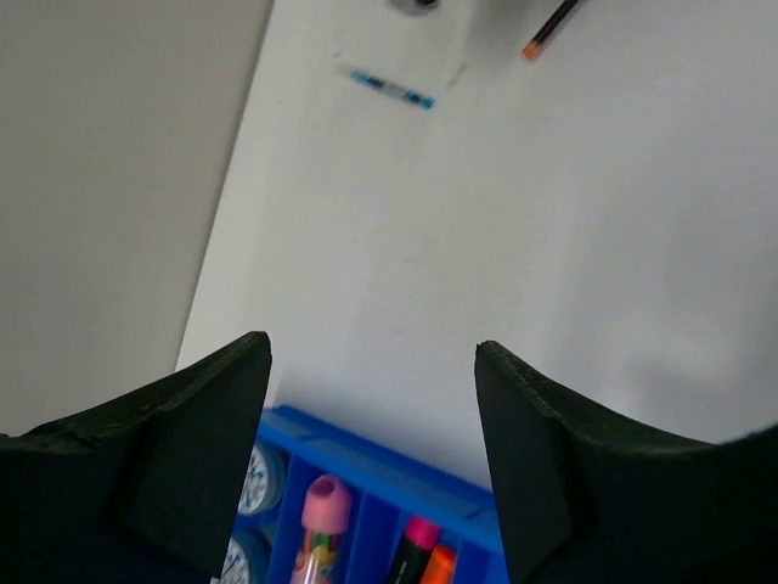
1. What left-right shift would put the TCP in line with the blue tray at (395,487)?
0.010 m to the right
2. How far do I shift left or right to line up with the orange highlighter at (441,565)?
0.046 m to the right
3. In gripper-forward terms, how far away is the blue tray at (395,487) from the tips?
approximately 0.024 m
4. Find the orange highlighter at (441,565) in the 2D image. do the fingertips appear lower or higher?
higher
